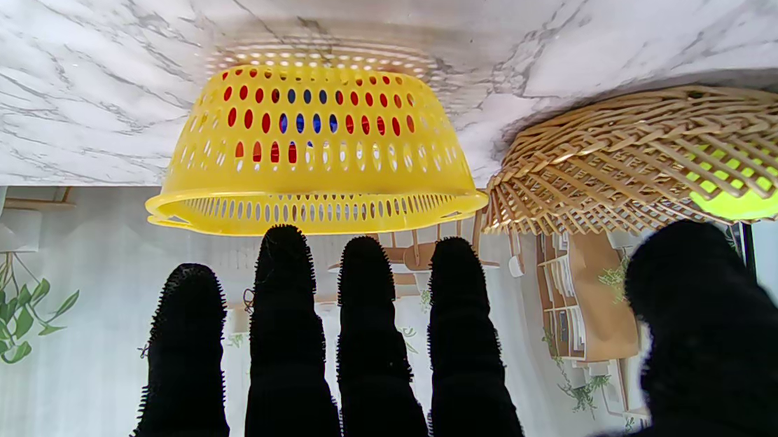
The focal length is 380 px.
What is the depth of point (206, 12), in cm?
14.6
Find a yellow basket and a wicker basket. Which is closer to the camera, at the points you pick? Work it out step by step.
Yellow basket: pixel (319, 150), depth: about 15.5 cm
Wicker basket: pixel (606, 171), depth: about 22.5 cm
Depths: 15.5 < 22.5
Closer to the camera: yellow basket
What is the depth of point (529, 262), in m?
0.940
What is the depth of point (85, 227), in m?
0.593
